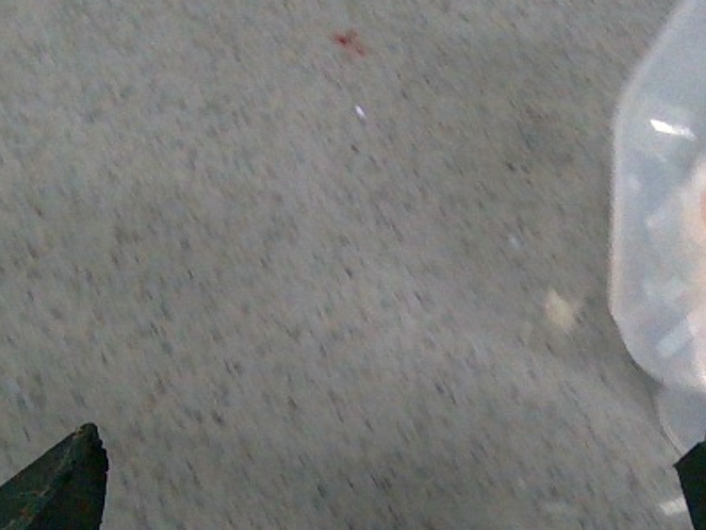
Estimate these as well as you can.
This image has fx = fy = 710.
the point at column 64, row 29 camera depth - 12.1 in
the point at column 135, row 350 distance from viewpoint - 8.8 in
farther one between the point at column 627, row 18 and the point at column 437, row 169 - the point at column 627, row 18
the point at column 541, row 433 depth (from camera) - 8.4 in
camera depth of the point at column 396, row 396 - 8.6 in
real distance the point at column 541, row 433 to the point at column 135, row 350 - 5.1 in
